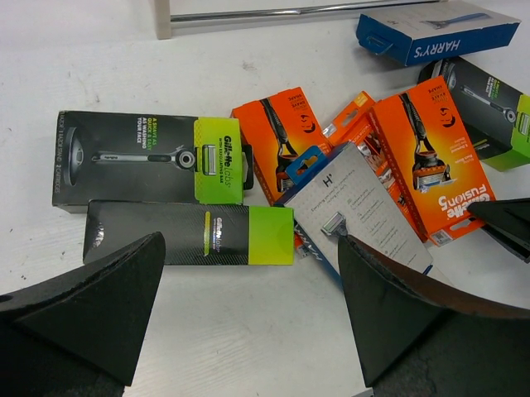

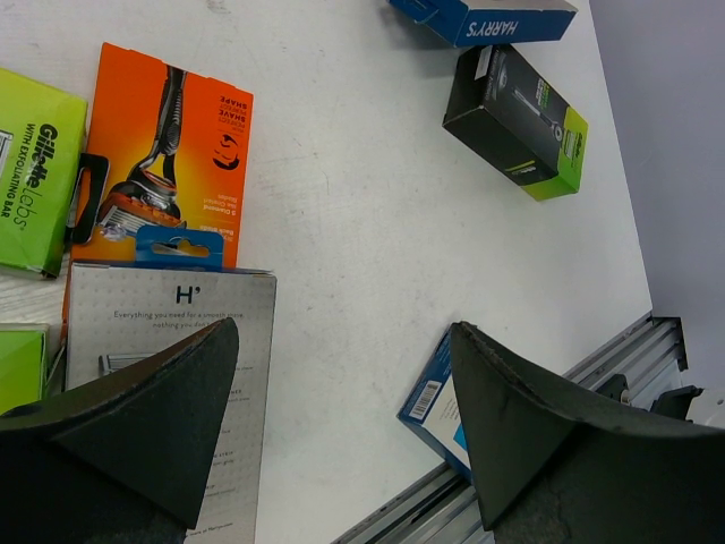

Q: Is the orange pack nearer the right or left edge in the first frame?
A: Right
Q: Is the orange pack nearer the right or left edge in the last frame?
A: Left
